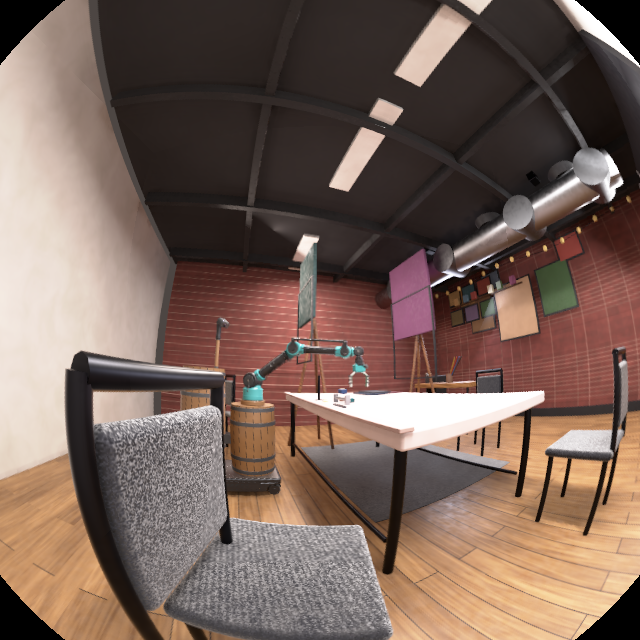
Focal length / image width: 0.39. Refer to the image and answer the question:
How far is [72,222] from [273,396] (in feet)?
13.937

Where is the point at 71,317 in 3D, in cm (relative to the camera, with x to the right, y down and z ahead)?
(-240.7, -2.4, 152.0)

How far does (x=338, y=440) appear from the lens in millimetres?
3437

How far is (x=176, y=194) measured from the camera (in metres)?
2.588

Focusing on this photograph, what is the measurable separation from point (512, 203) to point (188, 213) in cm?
446.4

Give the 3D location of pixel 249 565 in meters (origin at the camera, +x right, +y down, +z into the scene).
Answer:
(-0.168, 0.584, 0.360)

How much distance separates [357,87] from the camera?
55.56 inches

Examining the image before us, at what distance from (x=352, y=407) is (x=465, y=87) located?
2.813m

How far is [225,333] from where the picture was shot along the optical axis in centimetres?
453.8

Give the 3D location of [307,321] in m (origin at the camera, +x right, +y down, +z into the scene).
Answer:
(-0.173, 0.021, 3.408)

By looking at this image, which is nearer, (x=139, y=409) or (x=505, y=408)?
(x=505, y=408)

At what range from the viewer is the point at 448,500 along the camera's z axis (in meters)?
1.289

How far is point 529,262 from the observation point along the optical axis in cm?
351.1

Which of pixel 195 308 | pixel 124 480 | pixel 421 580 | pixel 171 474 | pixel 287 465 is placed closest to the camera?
pixel 124 480

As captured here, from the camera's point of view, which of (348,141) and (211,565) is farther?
(348,141)

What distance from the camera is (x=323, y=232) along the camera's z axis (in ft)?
12.402

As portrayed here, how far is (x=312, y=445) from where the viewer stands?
10.349 feet

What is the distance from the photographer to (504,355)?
4.043 m

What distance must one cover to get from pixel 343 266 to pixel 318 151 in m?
2.894

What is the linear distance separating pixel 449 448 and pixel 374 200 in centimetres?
336.6

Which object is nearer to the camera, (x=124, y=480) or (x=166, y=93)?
(x=124, y=480)

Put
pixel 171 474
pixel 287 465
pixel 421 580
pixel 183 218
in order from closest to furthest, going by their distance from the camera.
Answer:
pixel 171 474, pixel 421 580, pixel 287 465, pixel 183 218

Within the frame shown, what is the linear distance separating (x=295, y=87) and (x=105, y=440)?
244.4cm
